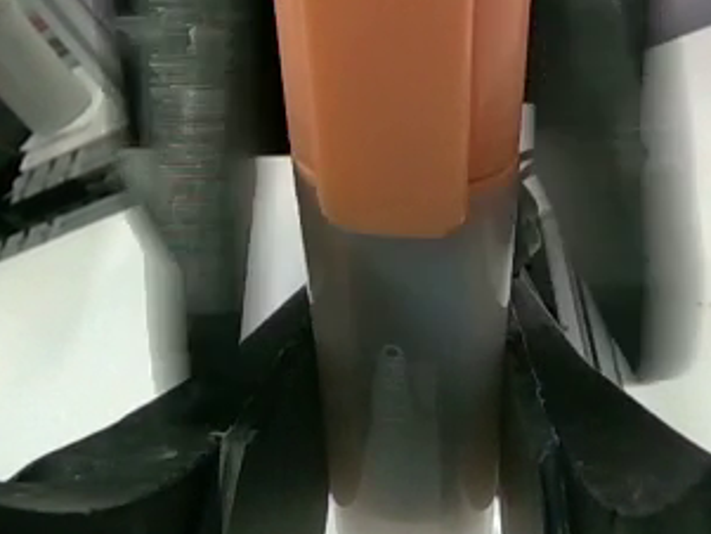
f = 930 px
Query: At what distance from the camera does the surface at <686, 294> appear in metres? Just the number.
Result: 0.547
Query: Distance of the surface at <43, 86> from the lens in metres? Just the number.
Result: 1.090
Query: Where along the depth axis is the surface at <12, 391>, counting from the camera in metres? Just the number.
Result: 0.816
